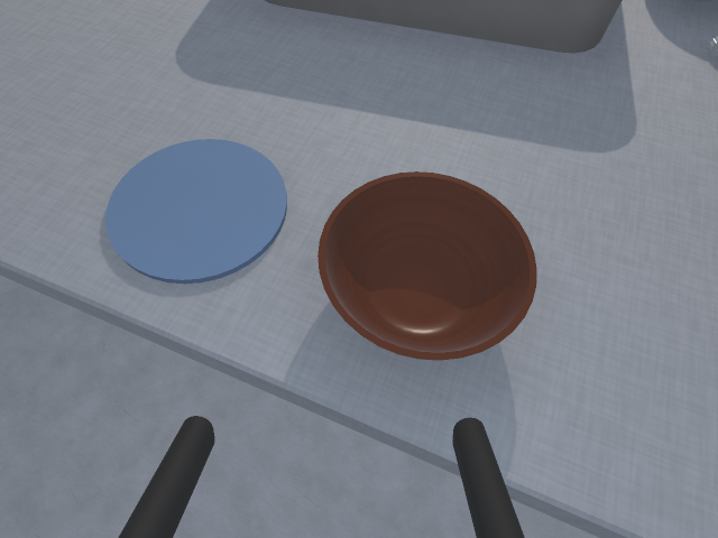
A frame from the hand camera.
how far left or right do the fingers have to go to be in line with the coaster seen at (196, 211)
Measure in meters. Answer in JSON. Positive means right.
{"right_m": -0.079}
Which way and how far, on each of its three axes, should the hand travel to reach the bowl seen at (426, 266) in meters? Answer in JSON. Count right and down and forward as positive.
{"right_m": 0.041, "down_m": -0.021, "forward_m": 0.095}
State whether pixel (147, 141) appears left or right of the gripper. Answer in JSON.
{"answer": "left"}
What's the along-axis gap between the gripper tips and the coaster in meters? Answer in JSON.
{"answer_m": 0.115}
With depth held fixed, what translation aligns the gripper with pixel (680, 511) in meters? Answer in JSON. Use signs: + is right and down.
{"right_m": 0.134, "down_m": 0.053}
